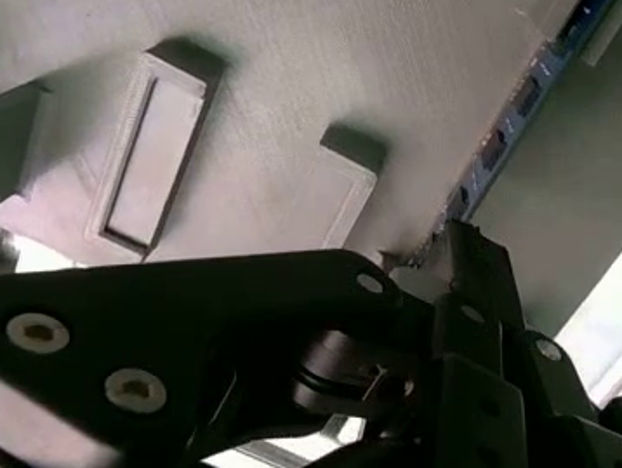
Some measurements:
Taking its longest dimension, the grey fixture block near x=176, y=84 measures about 5.8 centimeters.
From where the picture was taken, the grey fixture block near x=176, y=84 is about 16.8 centimeters away.
